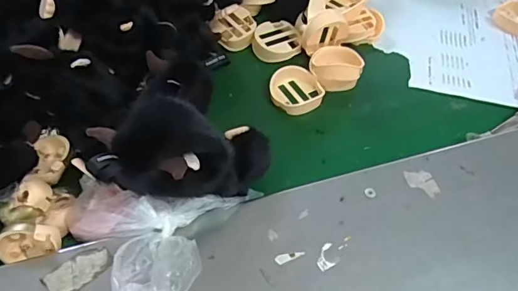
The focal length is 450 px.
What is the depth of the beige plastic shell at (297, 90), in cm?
48.8
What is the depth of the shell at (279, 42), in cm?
53.3
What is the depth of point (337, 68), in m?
0.494
